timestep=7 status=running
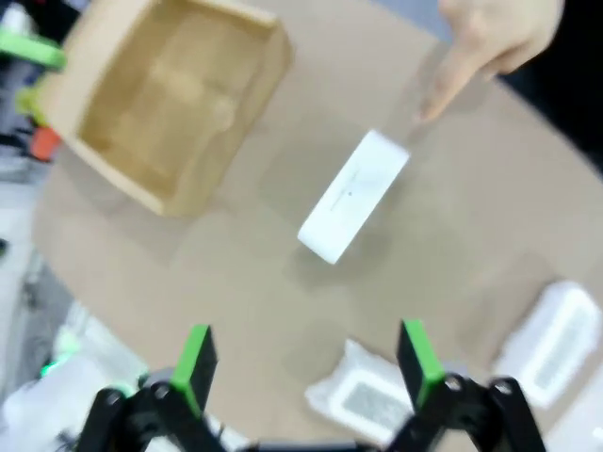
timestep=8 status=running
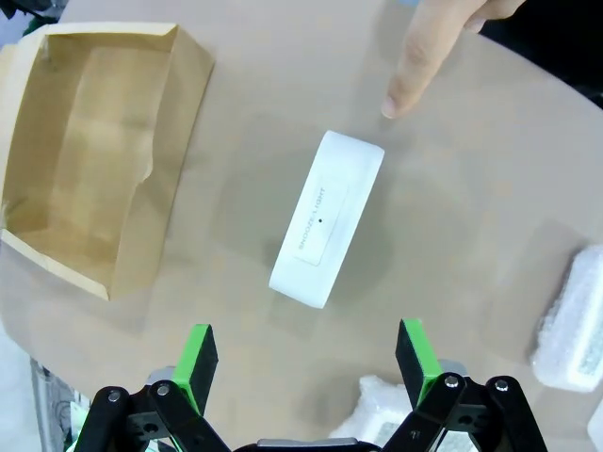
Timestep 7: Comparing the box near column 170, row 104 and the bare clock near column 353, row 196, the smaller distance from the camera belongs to the bare clock.
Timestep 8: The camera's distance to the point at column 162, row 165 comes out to 11.4 inches.
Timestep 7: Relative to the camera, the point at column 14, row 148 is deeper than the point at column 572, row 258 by 43.8 inches.
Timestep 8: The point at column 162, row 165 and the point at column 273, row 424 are 12.0 inches apart.
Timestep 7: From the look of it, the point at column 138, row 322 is 17.6 inches from the camera.
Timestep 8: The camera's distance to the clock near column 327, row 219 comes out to 9.8 inches.
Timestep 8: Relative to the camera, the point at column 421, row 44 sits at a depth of 4.6 inches.
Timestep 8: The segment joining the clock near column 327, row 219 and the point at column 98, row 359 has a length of 14.1 inches.
